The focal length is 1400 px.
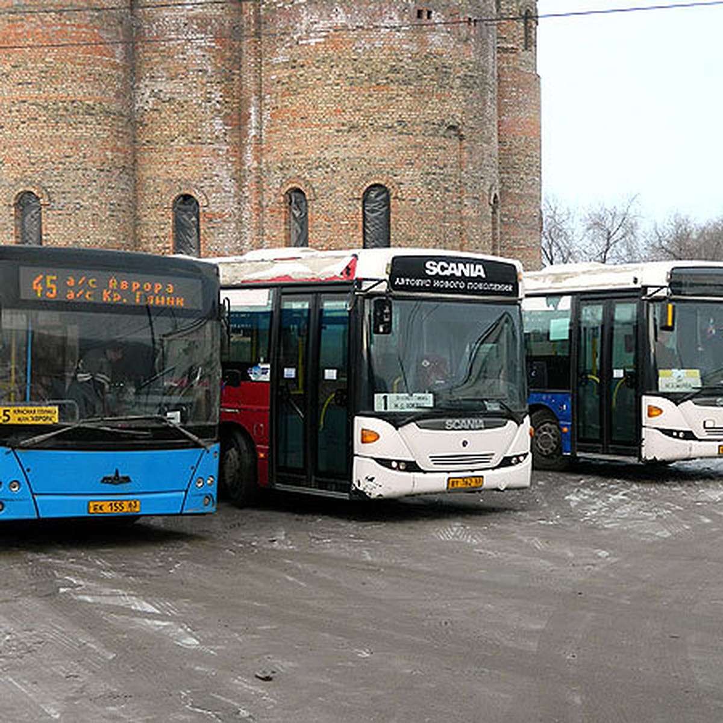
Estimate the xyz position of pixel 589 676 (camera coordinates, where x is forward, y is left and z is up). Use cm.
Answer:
(805, -131, -181)

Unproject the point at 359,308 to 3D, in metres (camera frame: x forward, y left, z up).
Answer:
(15.15, 0.02, 0.58)

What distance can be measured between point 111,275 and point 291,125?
2096cm

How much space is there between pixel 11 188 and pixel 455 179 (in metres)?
10.8

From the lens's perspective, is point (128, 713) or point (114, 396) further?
point (114, 396)

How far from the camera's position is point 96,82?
33906mm

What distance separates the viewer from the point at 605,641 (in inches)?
356

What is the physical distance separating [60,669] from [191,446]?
211 inches

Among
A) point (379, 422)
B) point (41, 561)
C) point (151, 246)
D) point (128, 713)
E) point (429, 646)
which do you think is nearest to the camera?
point (128, 713)

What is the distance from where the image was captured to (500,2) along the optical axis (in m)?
38.6

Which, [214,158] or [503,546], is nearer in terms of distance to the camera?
[503,546]

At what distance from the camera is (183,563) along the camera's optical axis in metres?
12.2

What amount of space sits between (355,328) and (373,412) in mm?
929

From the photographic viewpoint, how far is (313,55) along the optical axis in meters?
33.0

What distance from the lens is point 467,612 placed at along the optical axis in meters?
10.0

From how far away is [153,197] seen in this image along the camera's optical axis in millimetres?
35250

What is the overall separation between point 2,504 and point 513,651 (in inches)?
220

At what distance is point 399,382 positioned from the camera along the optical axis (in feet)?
49.7

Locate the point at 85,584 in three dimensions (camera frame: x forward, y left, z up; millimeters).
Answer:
(11062, 2186, -1767)

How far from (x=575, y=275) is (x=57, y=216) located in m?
17.2

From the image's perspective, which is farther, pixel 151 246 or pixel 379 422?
pixel 151 246

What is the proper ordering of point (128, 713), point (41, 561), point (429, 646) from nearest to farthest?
point (128, 713) < point (429, 646) < point (41, 561)

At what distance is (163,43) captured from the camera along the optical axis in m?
35.0
